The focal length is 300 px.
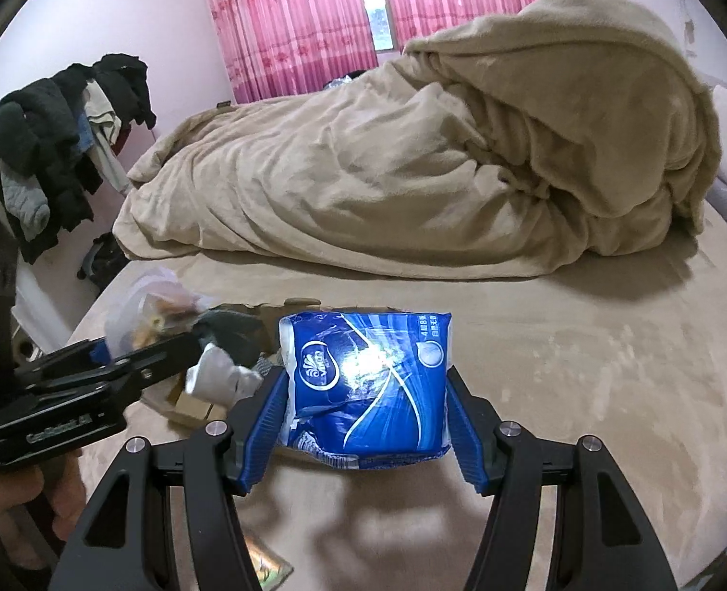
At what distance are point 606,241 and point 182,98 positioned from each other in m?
2.627

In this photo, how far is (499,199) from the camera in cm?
30.8

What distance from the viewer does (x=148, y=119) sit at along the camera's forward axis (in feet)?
3.591

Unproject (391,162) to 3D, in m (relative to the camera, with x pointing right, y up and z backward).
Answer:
(0.030, 0.144, -0.297)

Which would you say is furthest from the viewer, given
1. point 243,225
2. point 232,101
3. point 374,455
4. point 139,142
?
point 232,101

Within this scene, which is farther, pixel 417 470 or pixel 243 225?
pixel 243 225

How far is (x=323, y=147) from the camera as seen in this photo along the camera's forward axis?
35.2cm

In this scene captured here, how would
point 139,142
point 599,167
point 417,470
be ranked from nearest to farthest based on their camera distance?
point 417,470, point 599,167, point 139,142

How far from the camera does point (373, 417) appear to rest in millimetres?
93

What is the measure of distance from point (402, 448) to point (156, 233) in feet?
2.103

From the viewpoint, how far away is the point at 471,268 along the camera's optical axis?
349 mm

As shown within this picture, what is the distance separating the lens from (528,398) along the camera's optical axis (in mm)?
229

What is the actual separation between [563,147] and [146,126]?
6.832ft

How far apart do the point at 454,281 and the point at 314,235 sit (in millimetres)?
190

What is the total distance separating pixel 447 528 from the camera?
6.47 inches

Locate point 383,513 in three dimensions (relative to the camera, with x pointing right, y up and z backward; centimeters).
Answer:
(1.6, -16.7, -18.1)

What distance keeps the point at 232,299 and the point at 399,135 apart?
1.021 feet

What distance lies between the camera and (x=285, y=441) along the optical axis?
94mm

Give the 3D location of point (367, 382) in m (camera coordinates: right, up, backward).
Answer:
(0.001, -0.029, -0.097)

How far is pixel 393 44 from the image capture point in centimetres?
183.1

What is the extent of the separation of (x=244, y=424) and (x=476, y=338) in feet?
0.861

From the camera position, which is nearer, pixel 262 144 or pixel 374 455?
pixel 374 455

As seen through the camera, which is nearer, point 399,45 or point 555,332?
point 555,332
